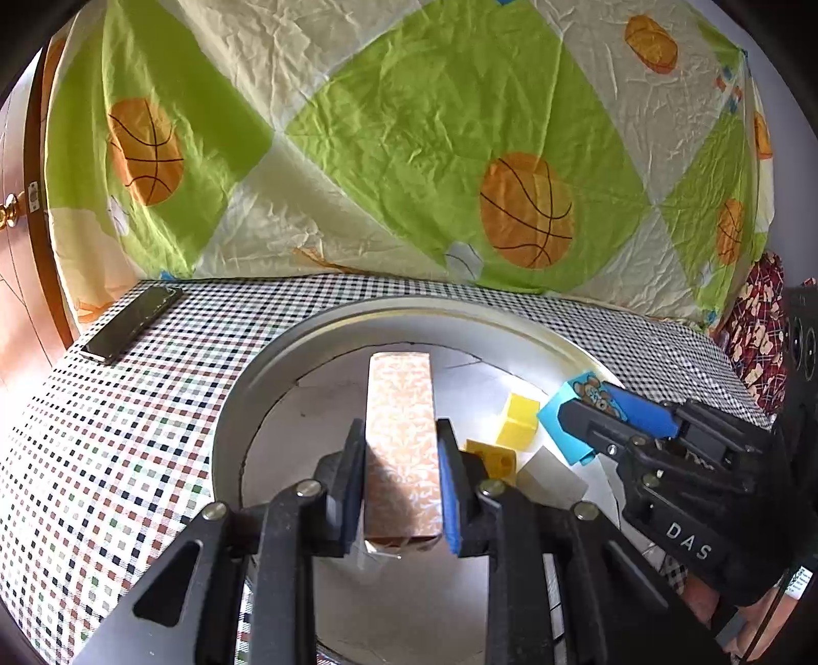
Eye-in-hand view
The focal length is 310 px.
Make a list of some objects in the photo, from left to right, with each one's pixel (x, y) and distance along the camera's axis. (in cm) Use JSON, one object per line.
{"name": "yellow block", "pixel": [499, 463], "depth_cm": 15.9}
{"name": "yellow block", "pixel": [518, 427], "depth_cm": 20.1}
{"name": "round metal tray", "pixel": [528, 351], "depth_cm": 26.2}

